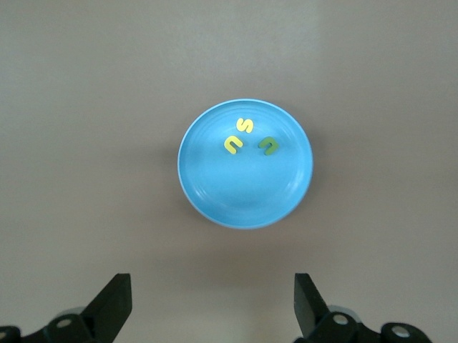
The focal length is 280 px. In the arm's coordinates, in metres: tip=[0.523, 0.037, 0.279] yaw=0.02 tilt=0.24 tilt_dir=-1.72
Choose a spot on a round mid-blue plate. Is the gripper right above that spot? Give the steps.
Round mid-blue plate: at (245, 158)
Going straight down, the gripper lands at: (231, 159)
Gap right in the picture ≈ 0.021 m
Gap up in the picture ≈ 0.001 m
Picture right, in the arm's axes = (cos(yaw), sin(yaw)) = (cos(0.02), sin(0.02)) = (1.000, 0.020)
Picture up, in the arm's axes = (-sin(yaw), cos(yaw)) = (-0.020, 1.000)
Move = gap right * picture right + gap up * picture up = 0.021 * (1.000, 0.020) + 0.001 * (-0.020, 1.000) = (0.021, 0.001) m
Goal = tip + move = (0.523, 0.037) + (0.021, 0.001) = (0.544, 0.038) m
Distance to move = sqrt(0.021^2 + 0.001^2) = 0.021 m
Lined up (within 0.02 m)? 0.021 >= 0.02, so no
